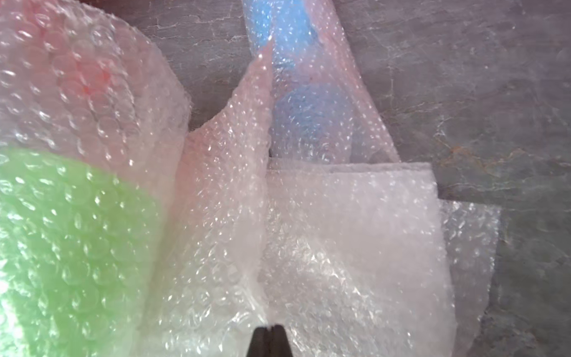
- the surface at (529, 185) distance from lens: 25.8 centimetres
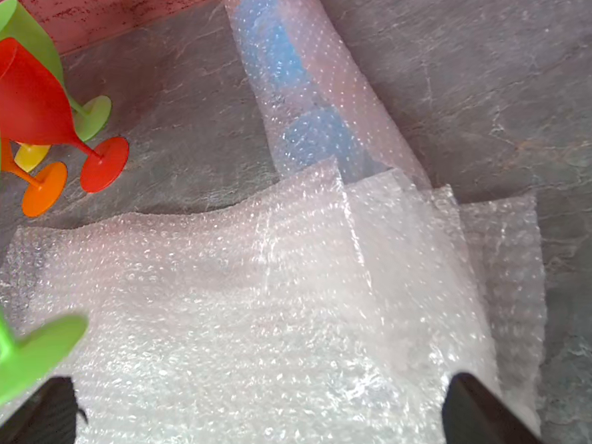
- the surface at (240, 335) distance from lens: 33.8 centimetres
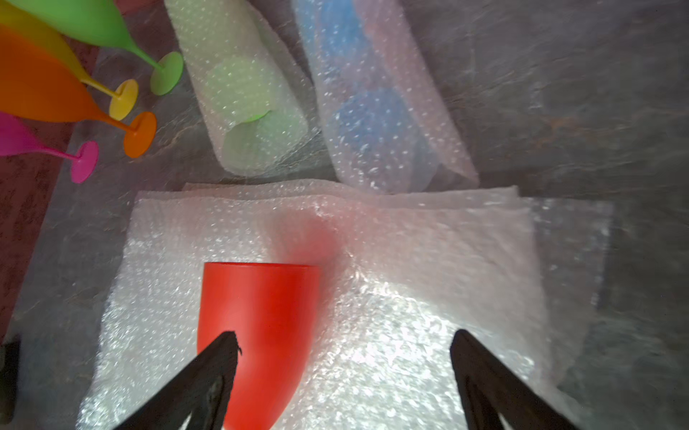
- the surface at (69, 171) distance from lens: 44.4 centimetres
